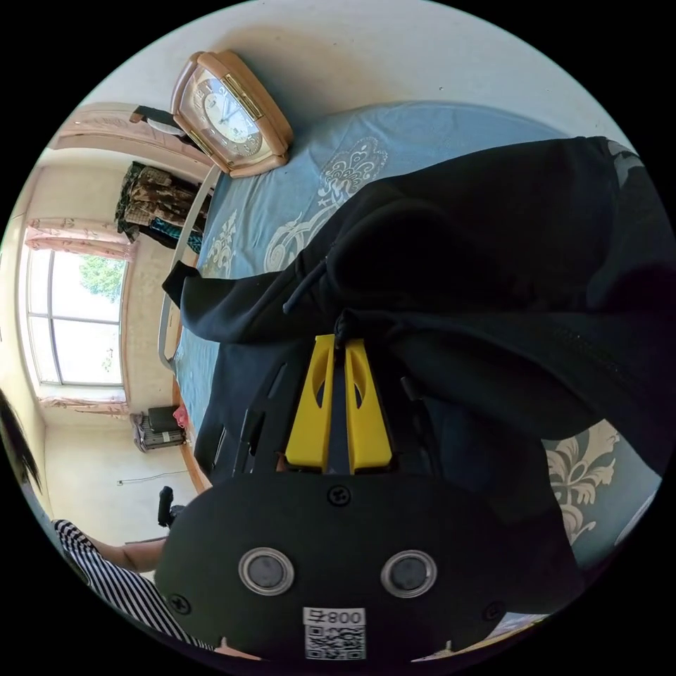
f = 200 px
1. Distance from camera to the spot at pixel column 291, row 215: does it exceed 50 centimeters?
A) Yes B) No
B
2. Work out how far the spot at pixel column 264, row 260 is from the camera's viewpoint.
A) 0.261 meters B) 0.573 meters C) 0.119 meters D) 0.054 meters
A
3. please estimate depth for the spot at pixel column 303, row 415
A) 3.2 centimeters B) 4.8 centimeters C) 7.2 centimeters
C
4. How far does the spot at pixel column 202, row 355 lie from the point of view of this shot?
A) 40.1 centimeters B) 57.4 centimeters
A
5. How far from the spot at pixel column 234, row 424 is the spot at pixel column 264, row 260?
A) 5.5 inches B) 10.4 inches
B
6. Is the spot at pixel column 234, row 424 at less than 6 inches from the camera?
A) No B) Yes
A
